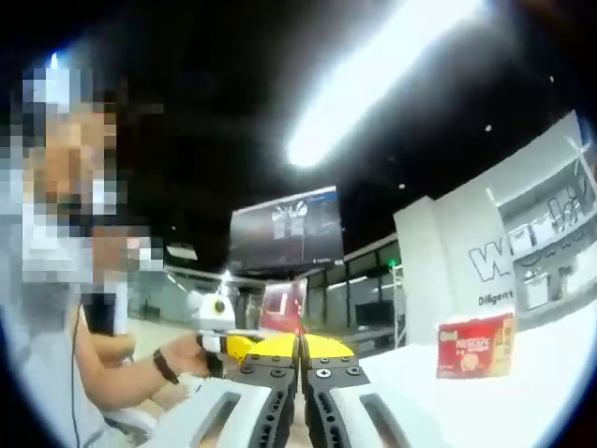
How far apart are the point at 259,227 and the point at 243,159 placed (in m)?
1.53

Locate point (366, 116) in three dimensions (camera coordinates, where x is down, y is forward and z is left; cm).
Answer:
(-105.8, 164.7, -65.5)

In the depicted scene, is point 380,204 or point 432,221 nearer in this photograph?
point 432,221

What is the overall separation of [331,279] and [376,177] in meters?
3.23

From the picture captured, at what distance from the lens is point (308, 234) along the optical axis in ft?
2.69

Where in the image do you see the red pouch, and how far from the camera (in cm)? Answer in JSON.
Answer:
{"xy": [284, 307], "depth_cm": 78.7}

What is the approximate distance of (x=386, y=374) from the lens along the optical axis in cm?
47.6

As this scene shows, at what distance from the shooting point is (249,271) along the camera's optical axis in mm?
896

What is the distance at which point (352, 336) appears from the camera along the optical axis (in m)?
1.93

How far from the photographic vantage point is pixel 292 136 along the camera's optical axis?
1.93 meters

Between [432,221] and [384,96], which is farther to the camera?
[432,221]

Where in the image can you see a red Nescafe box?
[475, 345]

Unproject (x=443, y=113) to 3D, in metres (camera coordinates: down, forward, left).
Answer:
(-1.180, 1.393, -1.473)

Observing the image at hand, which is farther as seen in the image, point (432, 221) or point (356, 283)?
point (356, 283)

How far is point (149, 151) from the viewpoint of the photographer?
1892 mm

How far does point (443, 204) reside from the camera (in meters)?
2.33

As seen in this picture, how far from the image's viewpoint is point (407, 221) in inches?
106.16

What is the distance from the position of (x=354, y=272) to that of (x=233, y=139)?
366.5cm

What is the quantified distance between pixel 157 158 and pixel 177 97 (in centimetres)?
97.5
